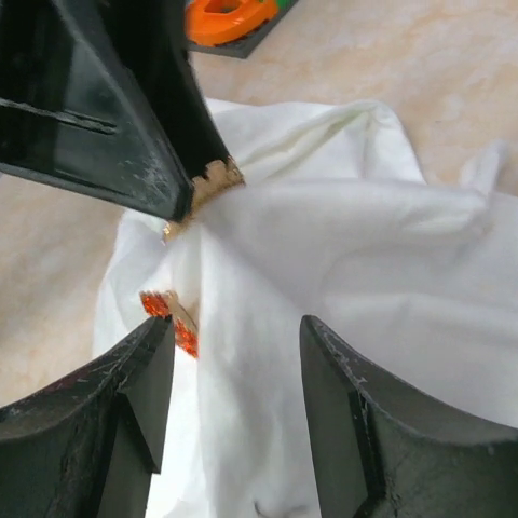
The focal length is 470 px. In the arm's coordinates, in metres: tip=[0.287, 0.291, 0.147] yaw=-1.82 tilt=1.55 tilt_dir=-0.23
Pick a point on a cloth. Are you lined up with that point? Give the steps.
Cloth: at (517, 304)
Going straight down, the gripper lands at: (347, 445)
Gap right in the image ≈ 0.100 m
Gap up in the image ≈ 0.056 m
Image right, in the arm's axes = (cos(yaw), sin(yaw)) = (cos(-1.82), sin(-1.82)) = (-0.247, -0.969)
Image up, in the arm's axes = (-sin(yaw), cos(yaw)) = (0.969, -0.247)
Move = gap right * image right + gap up * image up = 0.100 * (-0.247, -0.969) + 0.056 * (0.969, -0.247) = (0.030, -0.111) m
Target = tip + move = (0.287, 0.291) + (0.030, -0.111) = (0.317, 0.180) m
Distance to move = sqrt(0.030^2 + (-0.111)^2) = 0.115 m
Lined up (within 0.02 m)? 0.115 >= 0.02, so no
